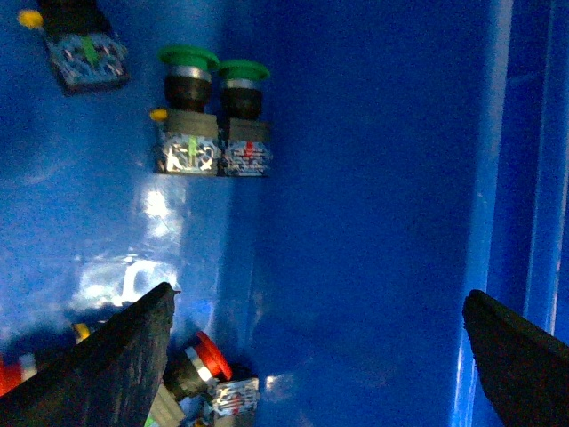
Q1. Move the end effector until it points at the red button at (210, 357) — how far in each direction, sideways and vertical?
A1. 56 mm to the left, 121 mm down

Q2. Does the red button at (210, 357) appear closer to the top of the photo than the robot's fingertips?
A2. no

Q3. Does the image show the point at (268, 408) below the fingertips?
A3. yes

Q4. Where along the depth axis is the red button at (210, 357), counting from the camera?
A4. about 226 mm

